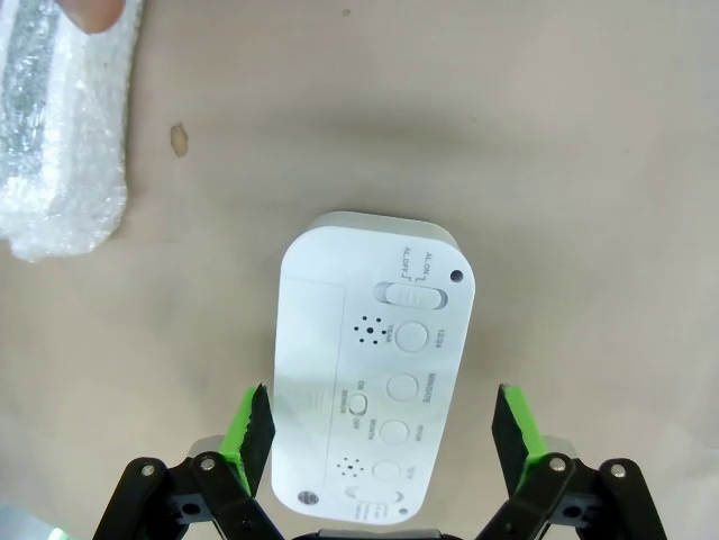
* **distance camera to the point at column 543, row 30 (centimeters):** 15.4
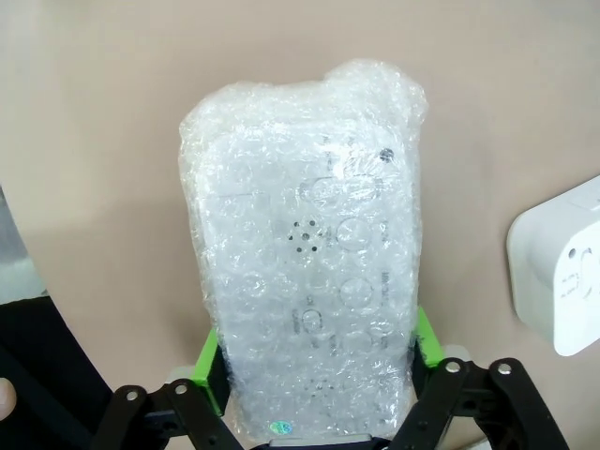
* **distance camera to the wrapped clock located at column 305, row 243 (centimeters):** 10.6
